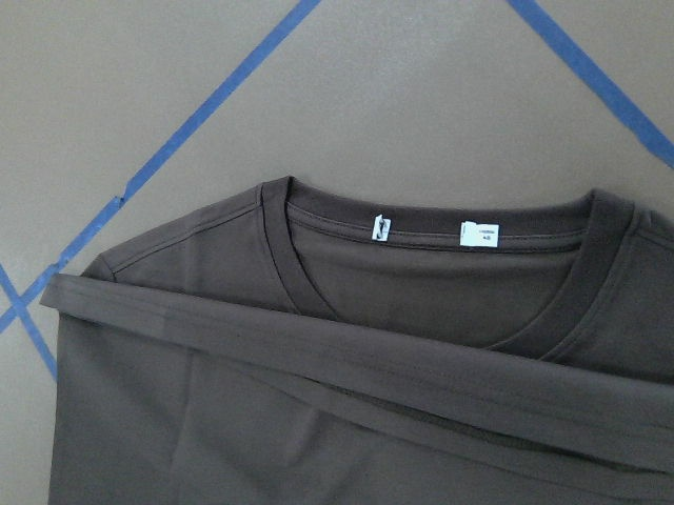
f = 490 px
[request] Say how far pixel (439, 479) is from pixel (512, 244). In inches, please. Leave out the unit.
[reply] 5.3
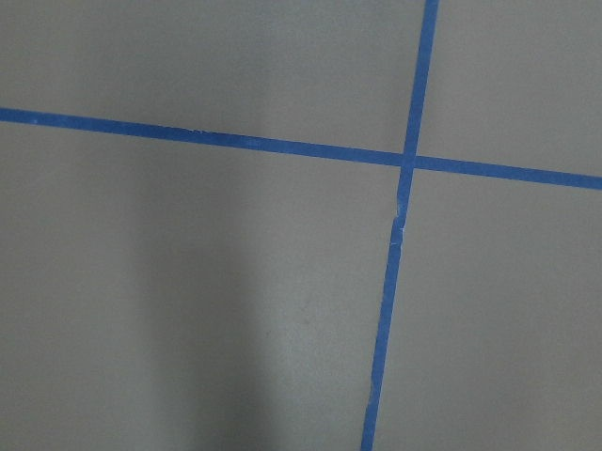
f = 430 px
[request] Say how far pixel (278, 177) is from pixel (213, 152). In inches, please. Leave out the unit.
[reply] 2.1
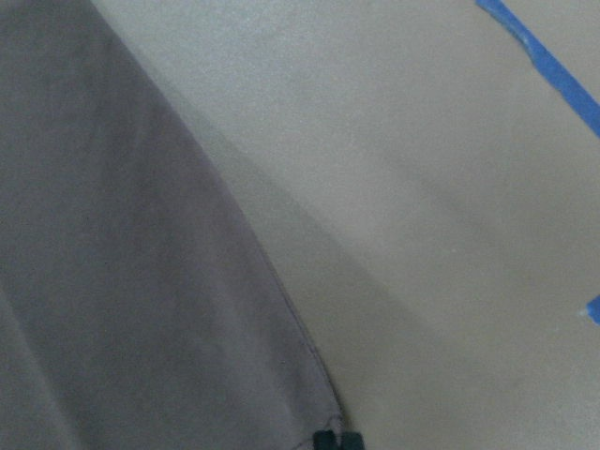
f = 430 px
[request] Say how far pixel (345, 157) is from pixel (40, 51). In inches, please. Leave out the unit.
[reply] 6.9
